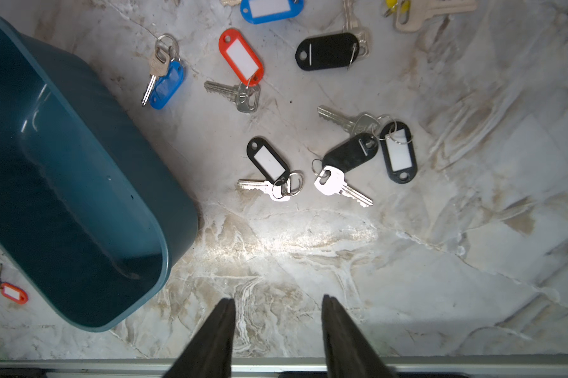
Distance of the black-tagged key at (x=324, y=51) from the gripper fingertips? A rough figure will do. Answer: 17 cm
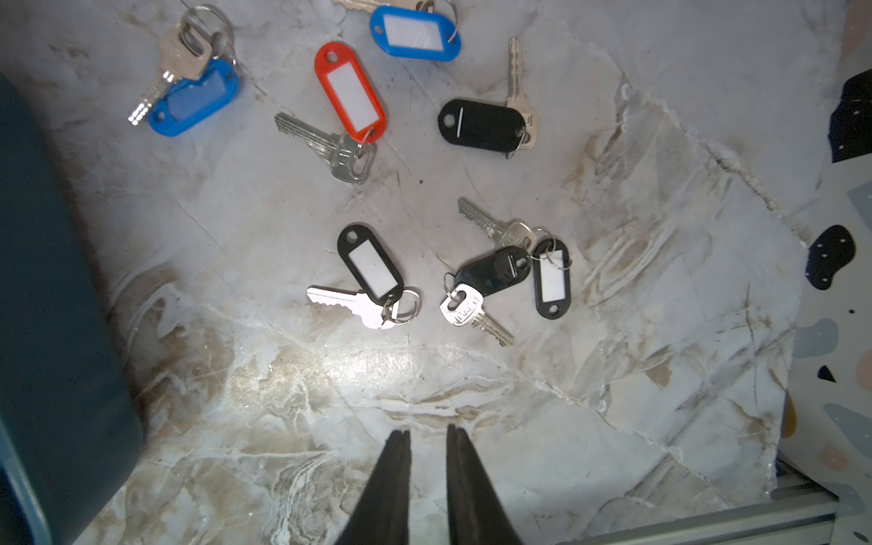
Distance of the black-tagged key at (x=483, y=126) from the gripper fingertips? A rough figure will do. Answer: 15 cm
